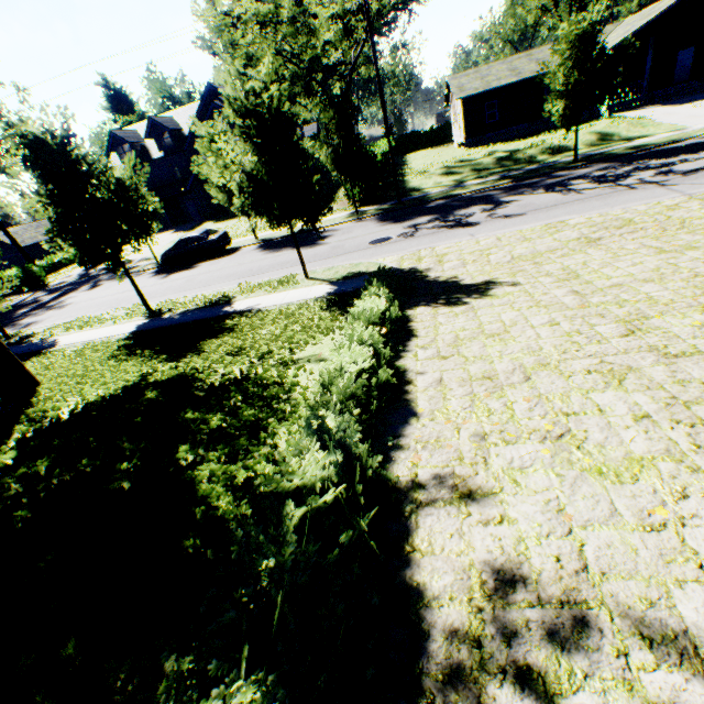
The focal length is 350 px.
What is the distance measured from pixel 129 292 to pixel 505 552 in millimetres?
22355

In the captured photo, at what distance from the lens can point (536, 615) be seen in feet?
7.45

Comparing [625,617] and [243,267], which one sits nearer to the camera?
[625,617]

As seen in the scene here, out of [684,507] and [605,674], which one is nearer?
[605,674]

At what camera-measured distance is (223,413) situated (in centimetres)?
506

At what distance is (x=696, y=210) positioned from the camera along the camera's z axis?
9312 millimetres

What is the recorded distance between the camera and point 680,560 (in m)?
2.36

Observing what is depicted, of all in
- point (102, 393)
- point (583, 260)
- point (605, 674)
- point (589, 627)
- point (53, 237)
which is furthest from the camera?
point (53, 237)

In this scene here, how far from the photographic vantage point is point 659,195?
36.9ft

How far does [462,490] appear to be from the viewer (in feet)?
10.8

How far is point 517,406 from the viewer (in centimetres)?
416

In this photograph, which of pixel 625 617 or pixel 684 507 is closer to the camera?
pixel 625 617

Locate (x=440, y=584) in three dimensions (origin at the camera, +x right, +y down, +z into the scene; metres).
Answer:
(0.65, 1.70, 2.58)

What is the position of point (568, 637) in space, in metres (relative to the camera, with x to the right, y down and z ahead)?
(1.31, 1.73, 2.13)

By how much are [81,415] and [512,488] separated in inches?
282

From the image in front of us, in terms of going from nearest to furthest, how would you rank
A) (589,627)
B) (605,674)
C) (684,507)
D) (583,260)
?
(605,674)
(589,627)
(684,507)
(583,260)

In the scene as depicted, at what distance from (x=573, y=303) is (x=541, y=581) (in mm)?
5368

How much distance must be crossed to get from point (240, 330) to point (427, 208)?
44.5 ft

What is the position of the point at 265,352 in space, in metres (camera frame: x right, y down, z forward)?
(-1.78, 0.01, 7.27)

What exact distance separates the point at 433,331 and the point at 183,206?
43.3m

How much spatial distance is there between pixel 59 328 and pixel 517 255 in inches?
746

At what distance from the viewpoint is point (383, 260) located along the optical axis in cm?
1273

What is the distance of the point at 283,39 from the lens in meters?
19.5
